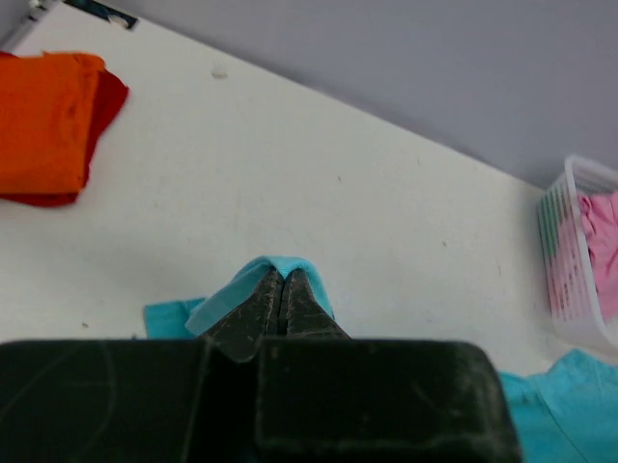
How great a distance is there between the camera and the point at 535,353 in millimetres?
595

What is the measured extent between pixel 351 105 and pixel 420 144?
0.148m

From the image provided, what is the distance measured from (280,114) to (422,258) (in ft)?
1.087

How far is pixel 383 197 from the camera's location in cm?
62.9

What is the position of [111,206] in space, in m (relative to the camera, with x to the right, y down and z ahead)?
(-0.242, -0.036, 0.480)

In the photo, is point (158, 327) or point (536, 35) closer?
point (158, 327)

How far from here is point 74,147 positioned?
1.455 feet

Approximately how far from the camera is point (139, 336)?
0.429 metres

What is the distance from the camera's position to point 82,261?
44.2cm

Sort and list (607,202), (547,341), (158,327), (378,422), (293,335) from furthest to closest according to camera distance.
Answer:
1. (607,202)
2. (547,341)
3. (158,327)
4. (293,335)
5. (378,422)

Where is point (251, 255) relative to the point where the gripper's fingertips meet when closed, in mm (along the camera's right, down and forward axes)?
(-62, 10, 364)

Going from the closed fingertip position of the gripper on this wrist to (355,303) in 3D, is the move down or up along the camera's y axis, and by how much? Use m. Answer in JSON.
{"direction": "down", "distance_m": 0.079}

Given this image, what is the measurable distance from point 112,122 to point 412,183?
1.588 ft

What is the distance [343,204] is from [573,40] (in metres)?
0.393

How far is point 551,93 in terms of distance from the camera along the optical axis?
1.957 feet

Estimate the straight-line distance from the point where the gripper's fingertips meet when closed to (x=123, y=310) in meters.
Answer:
0.355

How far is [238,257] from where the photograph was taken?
506 mm

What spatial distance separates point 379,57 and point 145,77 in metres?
0.371

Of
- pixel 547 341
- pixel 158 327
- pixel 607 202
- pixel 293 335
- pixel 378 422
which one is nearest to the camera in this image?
pixel 378 422

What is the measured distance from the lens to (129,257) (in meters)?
0.462

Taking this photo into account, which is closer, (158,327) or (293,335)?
(293,335)

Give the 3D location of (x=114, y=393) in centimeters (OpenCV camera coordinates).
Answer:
(-1.6, 1.3, 3.2)

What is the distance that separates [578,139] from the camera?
2.159ft

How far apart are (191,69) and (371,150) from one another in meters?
0.328

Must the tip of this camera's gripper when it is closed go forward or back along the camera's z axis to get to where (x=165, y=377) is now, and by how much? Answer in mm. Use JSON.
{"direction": "back", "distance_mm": 117}

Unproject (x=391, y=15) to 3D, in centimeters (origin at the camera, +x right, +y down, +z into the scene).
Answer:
(13.1, -31.9, 54.7)

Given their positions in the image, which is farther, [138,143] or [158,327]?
[138,143]
